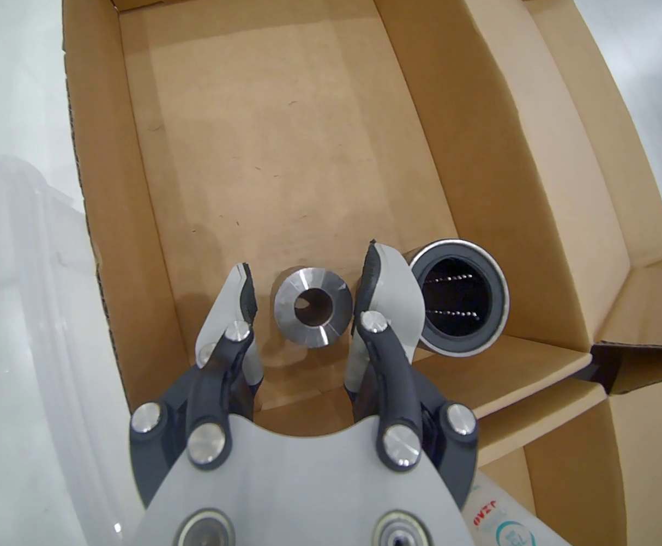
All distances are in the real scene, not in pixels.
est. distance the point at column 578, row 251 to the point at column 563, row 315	1.4 in
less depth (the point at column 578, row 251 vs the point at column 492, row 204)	The point at column 578, row 251
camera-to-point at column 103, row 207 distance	4.3 in
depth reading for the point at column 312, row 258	6.9 in
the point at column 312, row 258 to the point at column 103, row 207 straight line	4.5 in
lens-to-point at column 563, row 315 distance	5.5 in
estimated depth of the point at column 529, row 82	6.1 in
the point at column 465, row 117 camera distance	6.4 in
